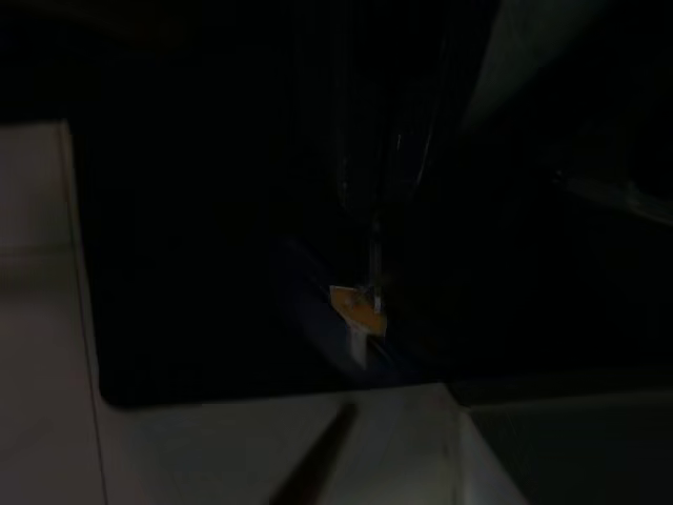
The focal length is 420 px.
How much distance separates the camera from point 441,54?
58 millimetres

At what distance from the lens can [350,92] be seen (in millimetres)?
62

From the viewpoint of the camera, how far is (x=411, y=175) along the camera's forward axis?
0.251 ft

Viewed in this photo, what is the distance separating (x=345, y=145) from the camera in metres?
0.07

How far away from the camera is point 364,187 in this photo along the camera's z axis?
80mm
